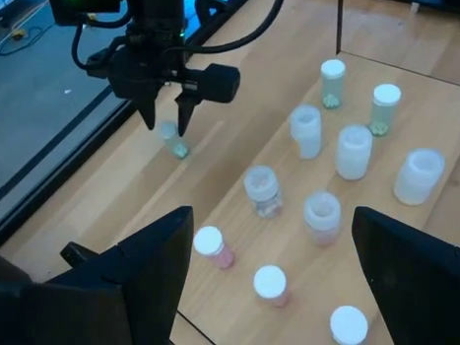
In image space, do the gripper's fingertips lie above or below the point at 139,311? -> above
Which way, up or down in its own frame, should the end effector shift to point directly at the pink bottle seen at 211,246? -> down
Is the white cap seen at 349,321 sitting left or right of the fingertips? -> right
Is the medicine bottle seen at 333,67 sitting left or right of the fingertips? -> right
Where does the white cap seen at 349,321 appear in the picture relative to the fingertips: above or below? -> below
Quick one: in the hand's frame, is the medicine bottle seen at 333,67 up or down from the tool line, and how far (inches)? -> 1.6 in up
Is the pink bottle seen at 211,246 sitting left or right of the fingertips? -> left
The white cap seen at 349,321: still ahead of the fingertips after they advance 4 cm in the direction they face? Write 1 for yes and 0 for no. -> 1
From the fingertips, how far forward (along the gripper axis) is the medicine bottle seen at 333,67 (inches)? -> roughly 11.4 in
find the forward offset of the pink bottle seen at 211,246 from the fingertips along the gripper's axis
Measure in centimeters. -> roughly 14.8 cm
